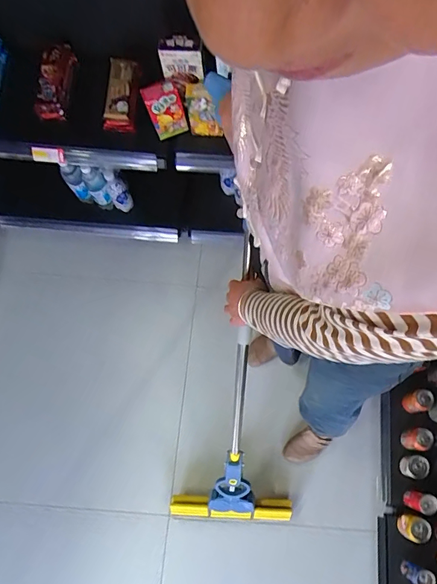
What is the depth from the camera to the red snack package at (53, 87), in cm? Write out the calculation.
Edge pixels: (62, 44), (48, 120)
Physical span parallel to the image plane: about 22.3 cm
Apparent span = sqrt((62 - 48)^2 + (120 - 44)^2) = 77 px
Focal length: about 420 px
Depth = focal length * physical span / apparent span = 420 * 22.3 / 77 = 121.6 cm
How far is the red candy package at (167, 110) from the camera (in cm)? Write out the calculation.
Edge pixels: (156, 82), (176, 136)
Physical span parallel to the image plane: about 15.9 cm
Apparent span = sqrt((176 - 156)^2 + (136 - 82)^2) = 58 px
Depth = focal length * physical span / apparent span = 420 * 15.9 / 58 = 115.1 cm
